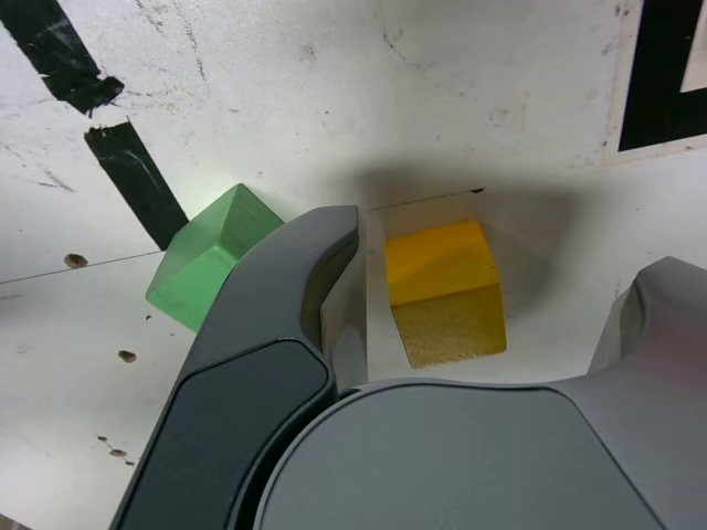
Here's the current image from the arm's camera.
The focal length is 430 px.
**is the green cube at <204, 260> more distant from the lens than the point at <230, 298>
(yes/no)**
yes

